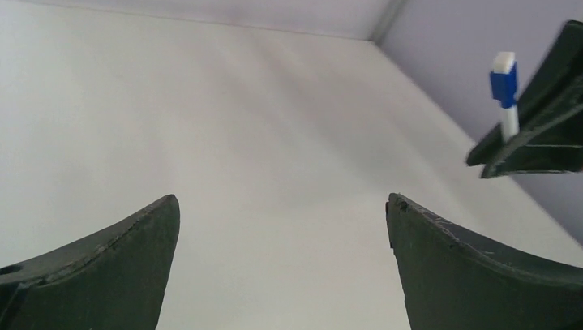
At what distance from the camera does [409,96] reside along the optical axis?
0.758 metres

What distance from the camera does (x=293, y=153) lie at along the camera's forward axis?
0.486 metres

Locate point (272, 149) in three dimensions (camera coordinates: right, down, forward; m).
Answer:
(-0.026, -0.021, 0.475)

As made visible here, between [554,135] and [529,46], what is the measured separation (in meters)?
0.540

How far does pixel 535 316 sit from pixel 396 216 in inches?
3.03

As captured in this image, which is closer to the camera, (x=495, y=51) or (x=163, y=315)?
(x=163, y=315)

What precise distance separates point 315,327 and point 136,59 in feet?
1.411

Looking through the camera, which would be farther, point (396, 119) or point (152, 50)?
point (396, 119)

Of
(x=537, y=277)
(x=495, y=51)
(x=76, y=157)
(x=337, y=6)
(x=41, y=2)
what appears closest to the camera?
(x=537, y=277)

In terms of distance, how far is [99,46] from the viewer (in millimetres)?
489

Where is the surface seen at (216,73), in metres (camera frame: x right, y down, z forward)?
(-0.120, -0.146, 0.550)

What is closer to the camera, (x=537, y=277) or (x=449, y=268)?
(x=537, y=277)

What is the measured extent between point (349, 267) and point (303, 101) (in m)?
0.301

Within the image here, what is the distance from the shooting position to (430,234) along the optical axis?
10.5 centimetres

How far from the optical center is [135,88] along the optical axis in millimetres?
456

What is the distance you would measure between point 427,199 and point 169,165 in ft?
1.223

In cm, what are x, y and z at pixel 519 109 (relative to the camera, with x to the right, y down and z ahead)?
(16.9, -4.1, 25.9)

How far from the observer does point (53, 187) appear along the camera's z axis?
1.063 feet

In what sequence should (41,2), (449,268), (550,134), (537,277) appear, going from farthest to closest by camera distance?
(41,2) → (550,134) → (449,268) → (537,277)

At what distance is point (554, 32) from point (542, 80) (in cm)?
52.4

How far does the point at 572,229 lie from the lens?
2.146 ft

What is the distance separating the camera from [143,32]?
0.554m

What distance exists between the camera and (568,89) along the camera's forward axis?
0.793ft
